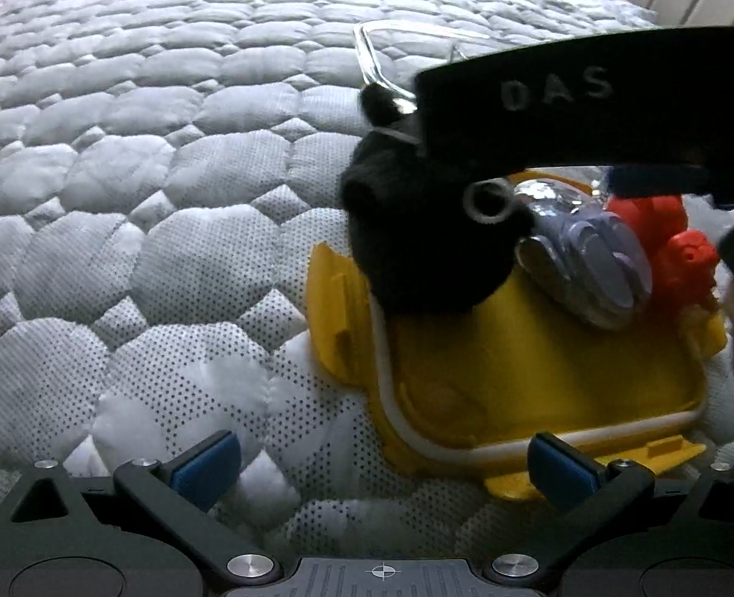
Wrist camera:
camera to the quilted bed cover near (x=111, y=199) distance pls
I'd estimate 21.1cm.
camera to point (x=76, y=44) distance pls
I'd estimate 33.3cm.
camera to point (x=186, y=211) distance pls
I'd estimate 21.1cm.
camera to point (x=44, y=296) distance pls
I'd estimate 17.1cm.
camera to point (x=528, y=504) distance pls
I'd estimate 15.1cm.
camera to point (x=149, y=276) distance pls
I'd estimate 18.6cm.
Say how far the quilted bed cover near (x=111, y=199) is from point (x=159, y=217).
They're about 3.6cm apart.
